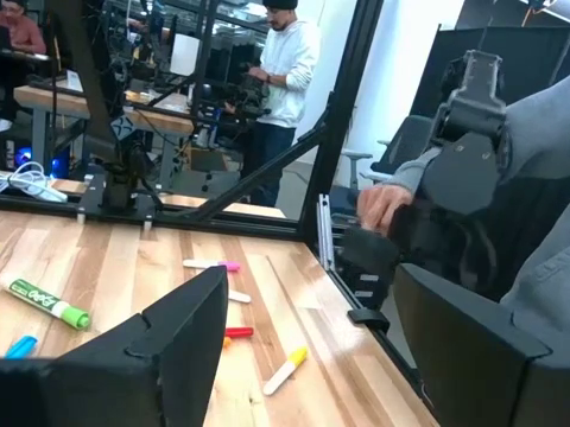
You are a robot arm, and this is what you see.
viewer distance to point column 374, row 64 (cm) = 389
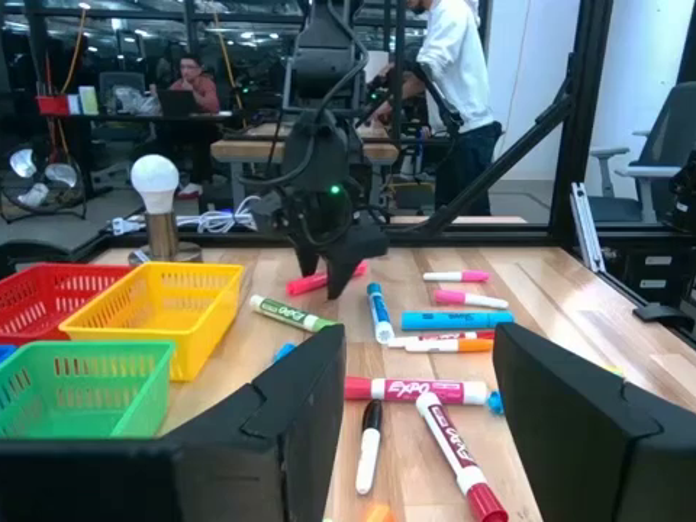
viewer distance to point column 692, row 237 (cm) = 75
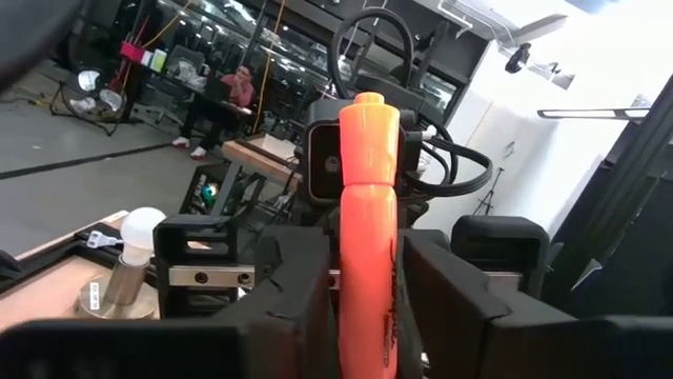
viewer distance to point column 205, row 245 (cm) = 18
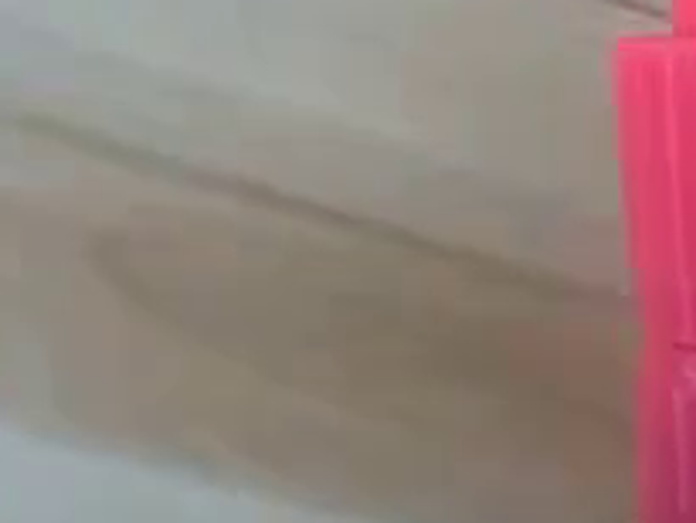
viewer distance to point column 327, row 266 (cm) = 13
